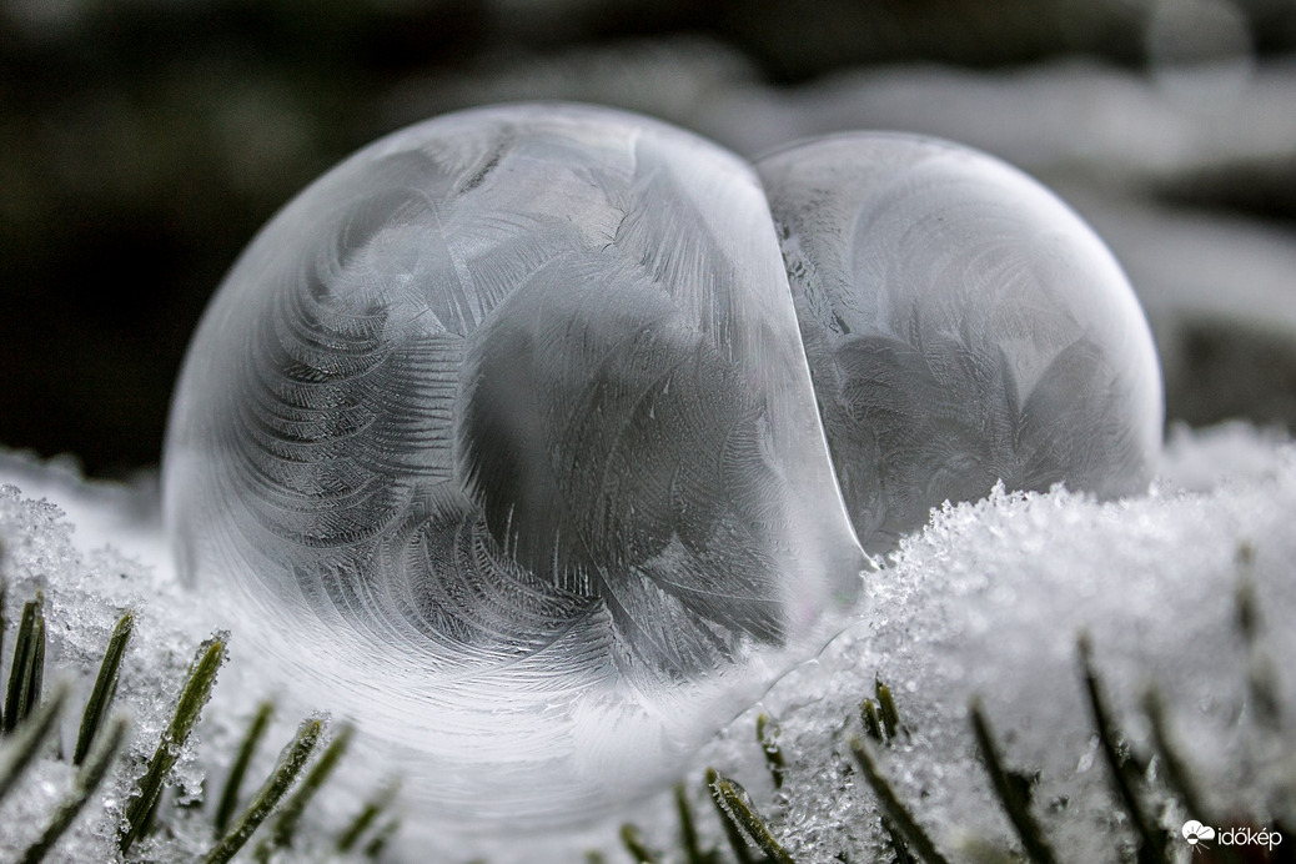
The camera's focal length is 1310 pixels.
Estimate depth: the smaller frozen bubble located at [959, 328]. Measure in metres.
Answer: Approx. 0.096 m
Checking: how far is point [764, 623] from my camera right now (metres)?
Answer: Approx. 0.093 m
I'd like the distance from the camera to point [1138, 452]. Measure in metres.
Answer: Approx. 0.102 m
